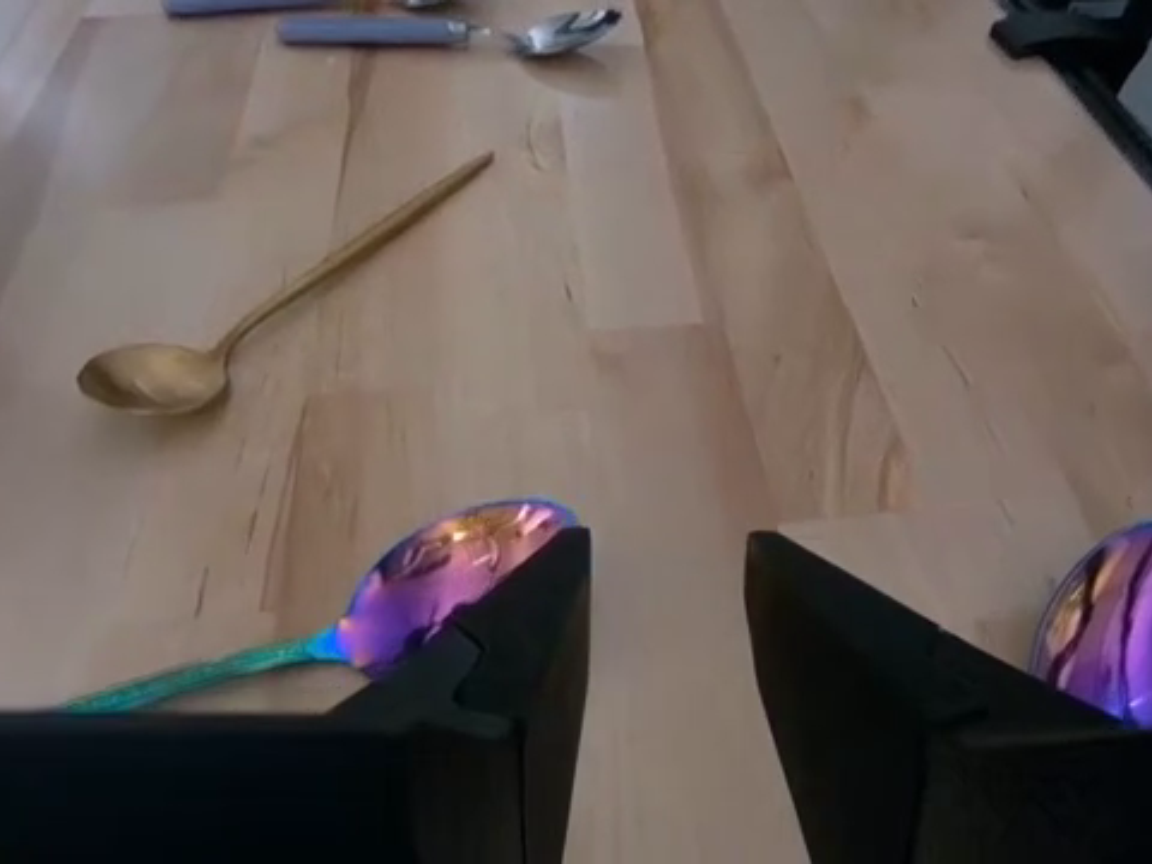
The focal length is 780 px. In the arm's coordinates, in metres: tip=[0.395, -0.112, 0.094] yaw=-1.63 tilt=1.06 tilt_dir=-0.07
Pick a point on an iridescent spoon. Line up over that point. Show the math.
Iridescent spoon: at (447, 577)
Where the gripper would land: (644, 783)
Offset right in the picture ≈ -0.047 m
Offset up in the picture ≈ 0.038 m
Picture right, in the arm's axes = (cos(yaw), sin(yaw)) = (cos(-1.63), sin(-1.63)) = (-0.059, -0.998)
Picture up, in the arm's axes = (-sin(yaw), cos(yaw)) = (0.998, -0.059)
Move = offset right * picture right + offset up * picture up = -0.047 * (-0.059, -0.998) + 0.038 * (0.998, -0.059) = (0.041, 0.045) m
Goal = tip + move = (0.395, -0.112) + (0.041, 0.045) = (0.436, -0.067) m
Length of the move = sqrt(0.041^2 + 0.045^2) = 0.061 m
Lined up already (within 0.02 m)? 0.061 >= 0.02, so no
